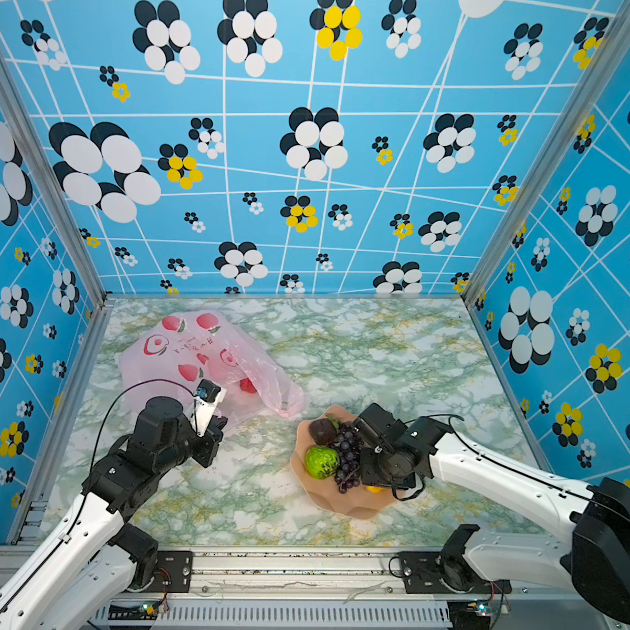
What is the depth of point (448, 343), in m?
1.114
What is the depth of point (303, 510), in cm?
83.2
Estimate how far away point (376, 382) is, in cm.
103.4
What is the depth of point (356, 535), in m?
0.797
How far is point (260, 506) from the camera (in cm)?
83.5
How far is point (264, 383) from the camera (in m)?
0.932
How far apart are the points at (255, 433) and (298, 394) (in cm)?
14.2
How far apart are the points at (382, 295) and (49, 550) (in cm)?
110.4
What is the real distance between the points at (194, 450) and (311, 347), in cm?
53.6
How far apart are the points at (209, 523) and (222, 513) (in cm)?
3.4
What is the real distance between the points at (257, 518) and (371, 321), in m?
0.645
